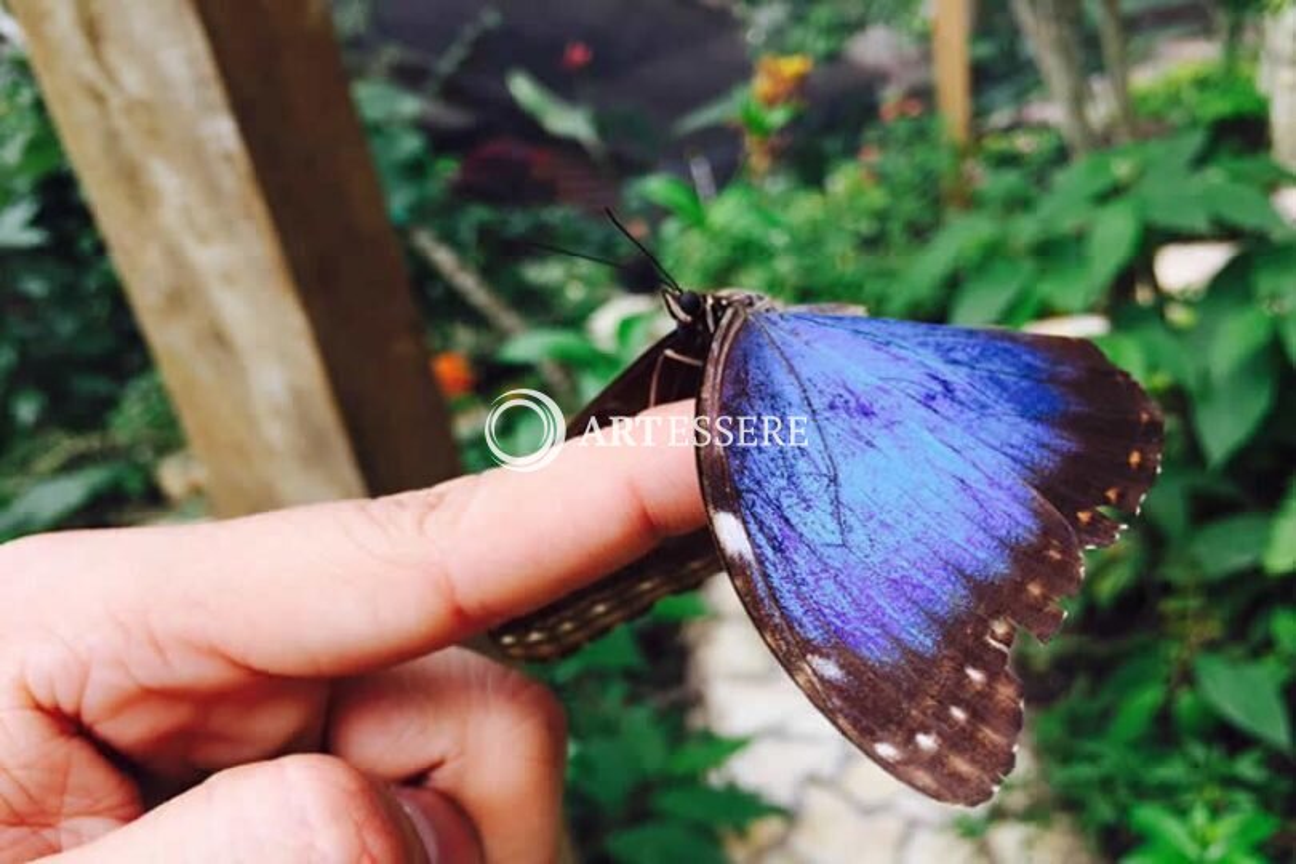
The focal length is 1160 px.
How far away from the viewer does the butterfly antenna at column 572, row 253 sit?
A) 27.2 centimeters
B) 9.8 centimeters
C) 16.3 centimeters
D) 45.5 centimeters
C
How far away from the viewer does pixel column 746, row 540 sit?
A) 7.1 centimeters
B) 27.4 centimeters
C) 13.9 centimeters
C
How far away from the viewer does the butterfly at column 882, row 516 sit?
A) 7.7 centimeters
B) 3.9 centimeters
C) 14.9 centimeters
C
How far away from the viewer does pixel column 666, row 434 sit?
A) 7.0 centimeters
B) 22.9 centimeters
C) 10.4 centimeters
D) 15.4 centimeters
D
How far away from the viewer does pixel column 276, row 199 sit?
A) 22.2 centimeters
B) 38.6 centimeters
A
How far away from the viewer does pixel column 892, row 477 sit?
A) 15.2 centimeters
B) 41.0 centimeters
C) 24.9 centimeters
A
